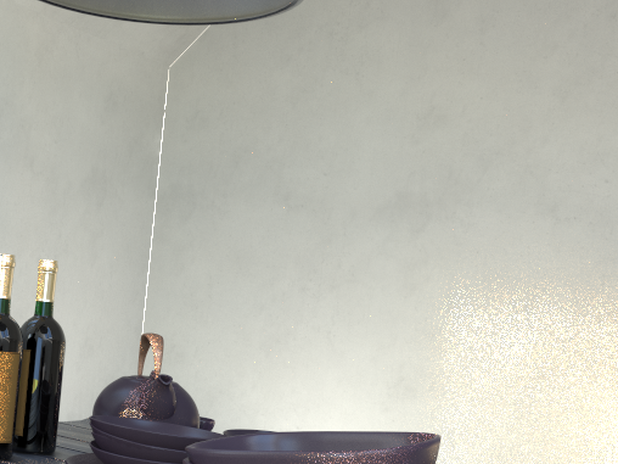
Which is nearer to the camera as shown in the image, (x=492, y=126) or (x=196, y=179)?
(x=492, y=126)

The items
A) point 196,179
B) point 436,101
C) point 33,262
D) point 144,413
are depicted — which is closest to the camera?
point 144,413

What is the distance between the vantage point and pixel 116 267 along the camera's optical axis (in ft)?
18.8

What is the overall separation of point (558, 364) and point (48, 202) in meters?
2.46

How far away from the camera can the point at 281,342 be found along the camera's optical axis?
5.62 metres

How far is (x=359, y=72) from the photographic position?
5604mm

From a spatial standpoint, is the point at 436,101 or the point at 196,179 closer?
the point at 436,101

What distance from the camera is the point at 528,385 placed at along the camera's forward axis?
5095 millimetres

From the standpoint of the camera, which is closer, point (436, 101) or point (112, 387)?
point (112, 387)

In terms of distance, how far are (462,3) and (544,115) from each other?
0.67 metres

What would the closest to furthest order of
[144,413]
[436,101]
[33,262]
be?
[144,413] < [33,262] < [436,101]

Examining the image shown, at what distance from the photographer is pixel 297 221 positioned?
5655 millimetres

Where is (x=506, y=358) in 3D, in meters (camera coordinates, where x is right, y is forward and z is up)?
(0.87, 5.15, -0.58)

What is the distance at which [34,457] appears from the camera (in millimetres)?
1781

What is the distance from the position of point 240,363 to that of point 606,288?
180 cm

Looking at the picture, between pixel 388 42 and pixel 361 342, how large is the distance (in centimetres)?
148

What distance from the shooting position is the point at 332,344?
551 centimetres

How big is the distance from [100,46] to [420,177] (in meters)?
1.72

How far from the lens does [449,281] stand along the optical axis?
530cm

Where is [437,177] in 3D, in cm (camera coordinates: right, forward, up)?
(59, 538, 25)

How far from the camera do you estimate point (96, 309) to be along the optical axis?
5575mm

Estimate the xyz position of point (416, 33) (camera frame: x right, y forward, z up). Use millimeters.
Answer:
(498, 5502, 944)

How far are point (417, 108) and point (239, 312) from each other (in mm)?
1362
